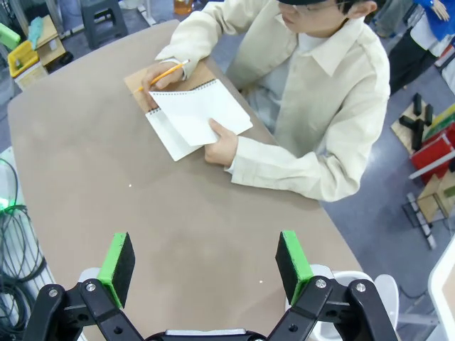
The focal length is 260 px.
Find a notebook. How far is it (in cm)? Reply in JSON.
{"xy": [179, 122], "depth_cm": 49.7}
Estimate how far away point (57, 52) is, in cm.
145.1
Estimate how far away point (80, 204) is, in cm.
49.4
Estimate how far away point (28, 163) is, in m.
0.50
